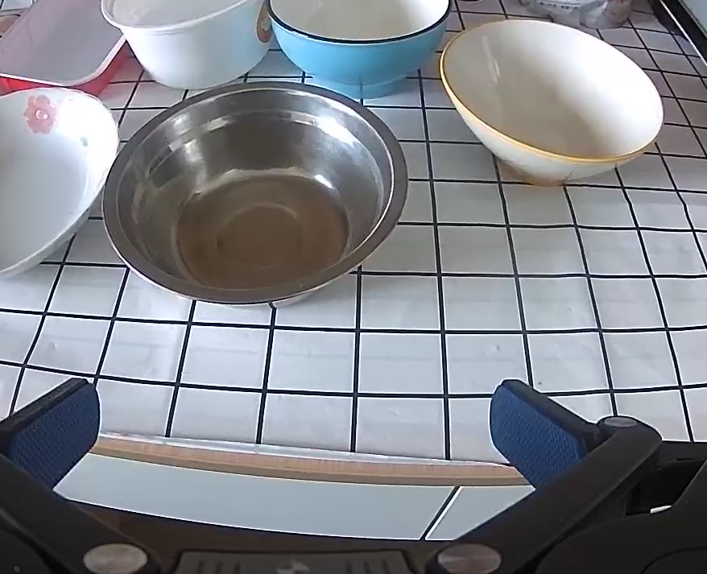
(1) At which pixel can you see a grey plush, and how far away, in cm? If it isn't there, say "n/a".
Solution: n/a
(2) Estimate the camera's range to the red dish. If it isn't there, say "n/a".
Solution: 49.0cm
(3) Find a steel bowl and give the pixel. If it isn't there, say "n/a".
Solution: (x=257, y=190)
